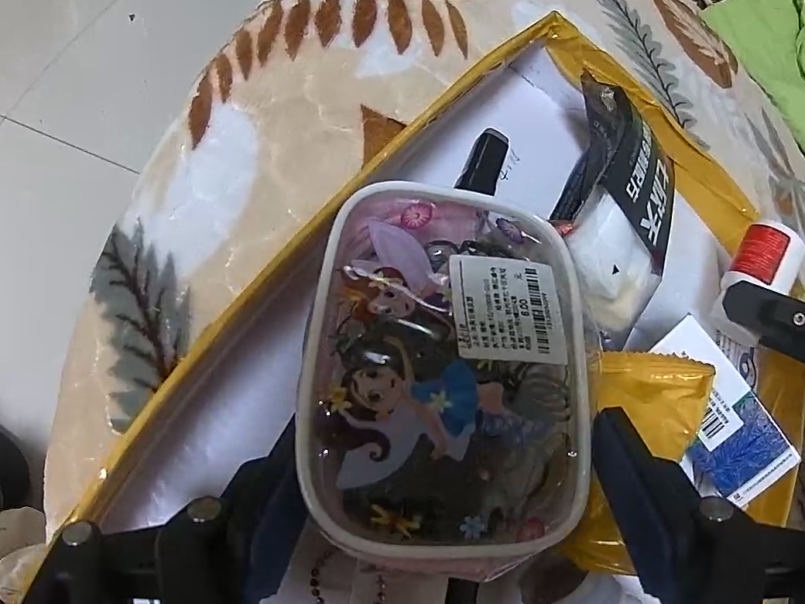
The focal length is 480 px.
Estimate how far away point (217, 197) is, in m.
0.16
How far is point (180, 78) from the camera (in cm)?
61.8
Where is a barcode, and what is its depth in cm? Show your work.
Pixel: (531, 276)
Edges: (530, 268), (545, 354)
Span in the image = √((545 - 530)² + (354 - 268)²) = 87 px
True span ≈ 2.3 cm
Distance = focal length × true span / span in the image = 480 × 2.3 / 87 = 12.7 cm
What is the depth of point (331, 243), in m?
0.11
